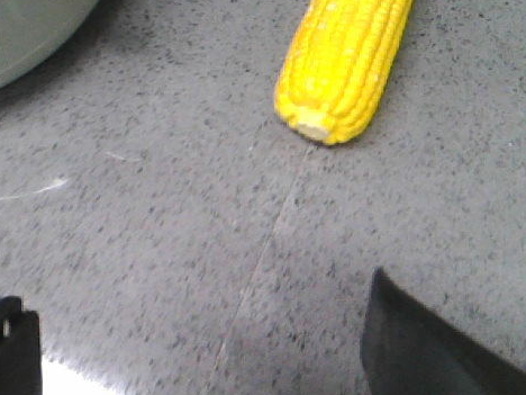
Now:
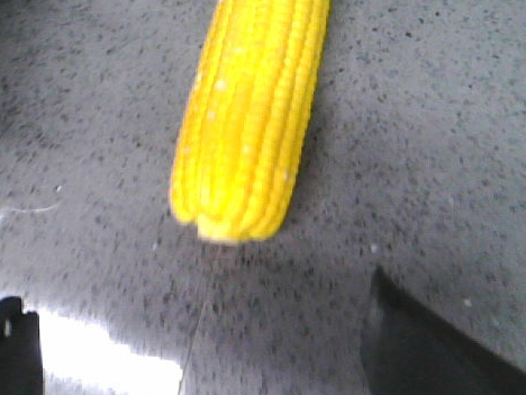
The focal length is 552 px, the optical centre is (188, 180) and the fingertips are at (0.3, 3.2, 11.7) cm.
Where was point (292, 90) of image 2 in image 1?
[388, 19]
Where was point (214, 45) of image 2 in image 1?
out of view
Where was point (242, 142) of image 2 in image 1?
[345, 46]
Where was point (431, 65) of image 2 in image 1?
[498, 40]
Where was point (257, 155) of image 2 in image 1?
[356, 58]
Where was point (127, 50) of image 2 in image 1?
[247, 1]
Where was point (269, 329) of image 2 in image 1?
[342, 223]
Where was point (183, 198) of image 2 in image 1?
[290, 87]
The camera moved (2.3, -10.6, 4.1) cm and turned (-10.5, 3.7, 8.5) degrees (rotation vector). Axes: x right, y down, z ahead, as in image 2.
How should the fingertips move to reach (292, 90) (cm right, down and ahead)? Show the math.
Match in image 1: (388, 19)
Lens distortion: small
Corrected for the turn = (388, 19) rotated by (10.5, -3.7, -8.5) degrees = (328, -121)
Disparity in y = -121 − 90 = -211 px
Pixels from centre = -121 − 180 = -301 px
Depth = (focal length × move down − pixels from centre × move ahead) ÷ disparity = (552 × (-10.6) − (-301) × 4.1) ÷ (-211) = (-5851.2 − (-1234.1)) ÷ (-211) = -4617.1 ÷ (-211) = 21.9 cm
Right of the camera = (x − centre x) × depth ÷ focal length = (292 − 188) × 21.9 ÷ 552 = 4.1 cm
Down from the camera = (y − centre y) × depth ÷ focal length = (90 − 180) × 21.9 ÷ 552 = -3.6 cm
Offset = (right, down, depth) − fingertips = (4.1, -3.6, 21.9) − (0.3, 3.2, 11.7) = (3.8, -6.8, 10.2) cm
If I closed now, would that point be between the fingertips? no
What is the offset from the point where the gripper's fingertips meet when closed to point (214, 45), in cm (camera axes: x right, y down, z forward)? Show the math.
Match in image 1: out of view, so can't triangulate
Depth by eye ≈ 22.9 cm
Right of the camera = (x − centre x) × depth ÷ focal length = (214 − 188) × 22.9 ÷ 552 = 1.1 cm
Down from the camera = (y − centre y) × depth ÷ focal length = (45 − 180) × 22.9 ÷ 552 = -5.6 cm
Offset = (right, down, depth) − fingertips = (1.1, -5.6, 22.9) − (0.3, 3.2, 11.7) = (0.8, -8.8, 11.2) cm
If I closed now, would that point be between the fingertips? no
